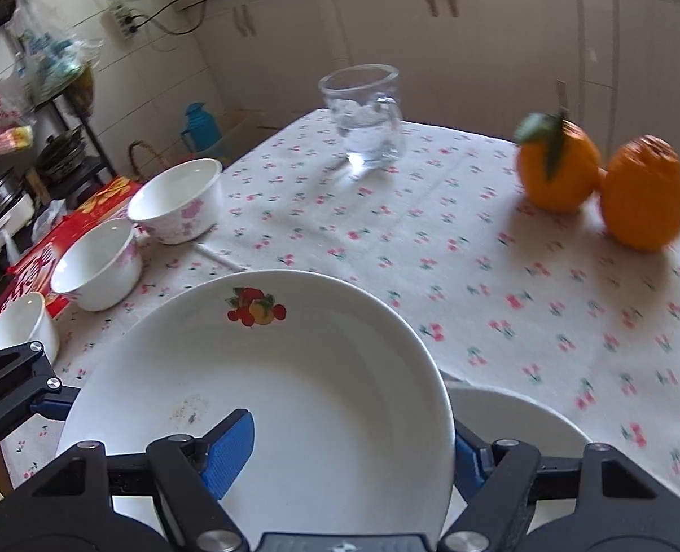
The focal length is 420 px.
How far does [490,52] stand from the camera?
3.173 ft

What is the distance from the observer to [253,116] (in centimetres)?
181.8

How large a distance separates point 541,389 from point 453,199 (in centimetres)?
20.7

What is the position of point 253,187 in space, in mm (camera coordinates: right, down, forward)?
(-102, -106, 484)

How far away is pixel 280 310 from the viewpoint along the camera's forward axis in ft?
0.559

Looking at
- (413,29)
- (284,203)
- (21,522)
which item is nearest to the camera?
(21,522)

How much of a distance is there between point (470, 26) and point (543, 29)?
0.205 metres

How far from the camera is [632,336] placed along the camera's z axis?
0.236 meters

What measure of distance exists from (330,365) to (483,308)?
0.166 meters

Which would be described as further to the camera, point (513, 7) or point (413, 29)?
point (413, 29)

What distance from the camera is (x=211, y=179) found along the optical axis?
1.455 feet

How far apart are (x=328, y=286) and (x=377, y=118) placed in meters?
0.301

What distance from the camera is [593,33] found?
735 millimetres

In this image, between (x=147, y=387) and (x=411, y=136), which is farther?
(x=411, y=136)

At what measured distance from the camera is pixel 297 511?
13.2 cm

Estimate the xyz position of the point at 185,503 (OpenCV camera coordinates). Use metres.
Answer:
(-0.027, 0.039, 0.062)

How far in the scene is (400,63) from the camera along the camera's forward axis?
3.884 ft
